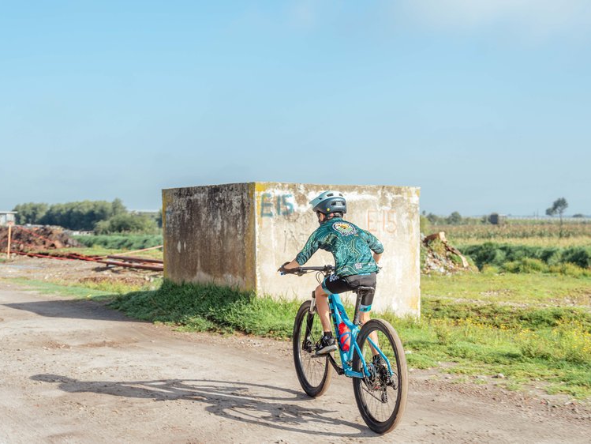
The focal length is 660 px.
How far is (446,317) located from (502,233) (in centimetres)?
6114

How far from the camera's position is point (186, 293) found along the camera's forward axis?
1227 cm

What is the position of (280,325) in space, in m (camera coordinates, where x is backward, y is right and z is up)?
(-10.03, -0.23, -1.56)

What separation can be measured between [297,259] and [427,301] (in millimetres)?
12728

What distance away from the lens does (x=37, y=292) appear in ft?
53.8

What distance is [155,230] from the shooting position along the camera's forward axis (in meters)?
75.9

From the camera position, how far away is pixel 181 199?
43.1 ft

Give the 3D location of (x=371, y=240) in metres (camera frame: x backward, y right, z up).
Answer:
(-5.82, 0.67, -0.16)

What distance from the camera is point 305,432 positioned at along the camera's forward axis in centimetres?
529

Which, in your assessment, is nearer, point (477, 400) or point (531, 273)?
point (477, 400)

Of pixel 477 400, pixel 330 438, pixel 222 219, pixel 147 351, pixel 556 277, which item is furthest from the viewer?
pixel 556 277

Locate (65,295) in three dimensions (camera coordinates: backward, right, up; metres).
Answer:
(-15.59, -5.33, -1.72)

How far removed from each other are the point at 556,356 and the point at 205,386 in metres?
4.21

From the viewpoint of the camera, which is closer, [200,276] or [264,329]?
[264,329]

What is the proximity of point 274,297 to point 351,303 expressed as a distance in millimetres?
1535

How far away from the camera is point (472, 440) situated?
504cm

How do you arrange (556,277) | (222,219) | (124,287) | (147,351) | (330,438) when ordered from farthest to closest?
(556,277) → (124,287) → (222,219) → (147,351) → (330,438)

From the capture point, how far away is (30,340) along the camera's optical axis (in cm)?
960

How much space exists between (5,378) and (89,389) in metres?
1.21

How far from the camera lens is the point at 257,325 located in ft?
33.3

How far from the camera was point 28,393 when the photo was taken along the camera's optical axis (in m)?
6.60

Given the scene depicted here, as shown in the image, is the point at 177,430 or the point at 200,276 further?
the point at 200,276

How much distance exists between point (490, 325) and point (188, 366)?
358 inches
